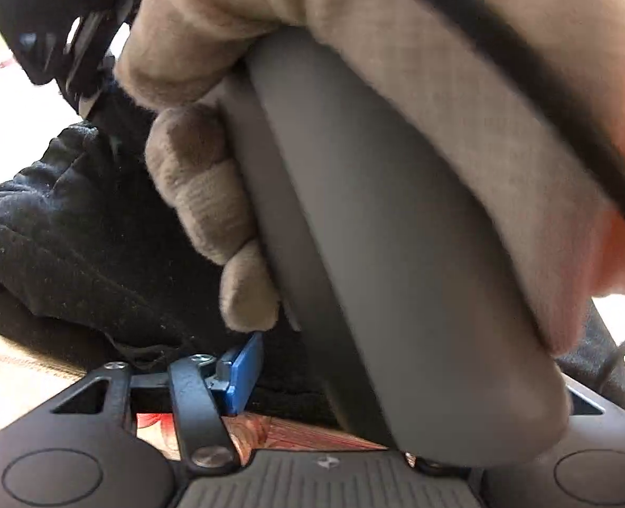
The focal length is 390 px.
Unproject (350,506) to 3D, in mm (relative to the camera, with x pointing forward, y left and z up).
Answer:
(49, -5, -37)

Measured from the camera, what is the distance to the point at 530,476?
0.05 m

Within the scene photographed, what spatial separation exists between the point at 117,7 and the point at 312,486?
5.15 inches

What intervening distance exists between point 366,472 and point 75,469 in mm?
50

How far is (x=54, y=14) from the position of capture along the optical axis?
81 mm

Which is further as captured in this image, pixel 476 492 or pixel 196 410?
pixel 196 410

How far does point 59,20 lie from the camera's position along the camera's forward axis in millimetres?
85

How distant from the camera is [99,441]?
0.06 metres

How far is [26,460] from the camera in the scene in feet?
0.16

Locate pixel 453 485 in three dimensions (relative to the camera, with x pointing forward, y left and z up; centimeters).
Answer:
(5.2, -2.2, -3.7)

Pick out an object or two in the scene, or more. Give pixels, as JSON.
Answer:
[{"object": "black pants", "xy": [75, 240]}]

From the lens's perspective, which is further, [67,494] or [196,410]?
[196,410]

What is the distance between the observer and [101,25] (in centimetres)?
9.7

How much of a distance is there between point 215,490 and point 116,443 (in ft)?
0.07

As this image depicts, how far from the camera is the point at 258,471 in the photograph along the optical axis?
57 mm

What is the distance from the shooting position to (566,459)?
0.05 meters
